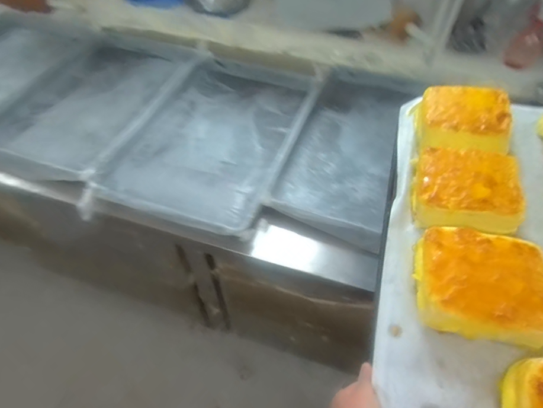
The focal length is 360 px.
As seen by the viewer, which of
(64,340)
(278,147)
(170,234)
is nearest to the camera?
(170,234)

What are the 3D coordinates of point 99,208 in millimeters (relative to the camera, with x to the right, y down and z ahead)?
(-368, 9, 769)

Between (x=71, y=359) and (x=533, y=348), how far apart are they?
4.447 ft

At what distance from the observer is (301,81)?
1007 millimetres

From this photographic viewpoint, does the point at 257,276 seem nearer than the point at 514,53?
Yes

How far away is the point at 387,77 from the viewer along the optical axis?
103.2 cm

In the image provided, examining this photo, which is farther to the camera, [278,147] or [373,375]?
[278,147]

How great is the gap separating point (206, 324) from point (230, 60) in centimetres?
89.6

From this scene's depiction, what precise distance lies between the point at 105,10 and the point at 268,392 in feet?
4.386

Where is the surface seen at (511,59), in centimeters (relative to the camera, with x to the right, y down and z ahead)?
(63.1, -38.0, 94.5)

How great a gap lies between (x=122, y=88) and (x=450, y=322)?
988 millimetres

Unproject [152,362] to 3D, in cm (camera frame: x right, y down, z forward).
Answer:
(-41.3, 55.0, 124.5)

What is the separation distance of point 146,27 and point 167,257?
30.68 inches

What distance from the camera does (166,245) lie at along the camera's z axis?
846mm

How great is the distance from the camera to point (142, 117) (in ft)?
3.034

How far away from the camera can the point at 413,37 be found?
1.003 m

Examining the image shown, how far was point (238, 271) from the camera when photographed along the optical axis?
832mm

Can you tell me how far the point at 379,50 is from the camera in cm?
105.4

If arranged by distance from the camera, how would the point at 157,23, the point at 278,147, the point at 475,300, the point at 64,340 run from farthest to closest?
the point at 64,340
the point at 157,23
the point at 278,147
the point at 475,300

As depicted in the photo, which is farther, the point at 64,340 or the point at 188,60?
the point at 64,340

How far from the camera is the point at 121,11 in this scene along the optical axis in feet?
3.795

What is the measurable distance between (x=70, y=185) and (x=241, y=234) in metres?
0.415

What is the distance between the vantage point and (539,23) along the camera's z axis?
86.1 cm
